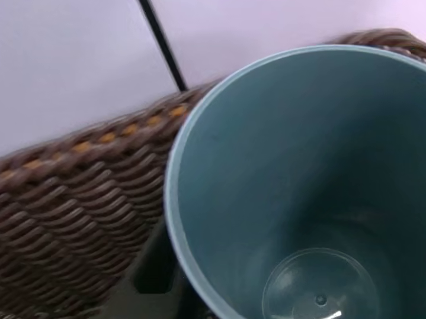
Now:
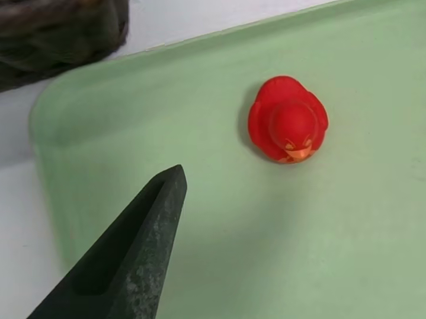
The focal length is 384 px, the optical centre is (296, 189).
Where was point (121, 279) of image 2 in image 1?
on the gripper
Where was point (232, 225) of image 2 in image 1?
out of view
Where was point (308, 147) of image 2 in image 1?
out of view
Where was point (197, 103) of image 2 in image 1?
out of view
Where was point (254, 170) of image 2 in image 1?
out of view
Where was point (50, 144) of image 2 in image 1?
out of view
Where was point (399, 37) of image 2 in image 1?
out of view
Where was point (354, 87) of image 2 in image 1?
out of view
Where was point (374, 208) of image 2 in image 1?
out of view
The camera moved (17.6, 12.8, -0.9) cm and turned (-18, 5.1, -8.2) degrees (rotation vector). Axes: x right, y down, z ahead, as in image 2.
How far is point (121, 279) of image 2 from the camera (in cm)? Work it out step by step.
In image 1: it moves with the camera, so can't triangulate
Depth by eye ≈ 7.7 cm
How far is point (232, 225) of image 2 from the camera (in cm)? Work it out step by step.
In image 1: out of view, so can't triangulate
Depth by eye ≈ 22.6 cm
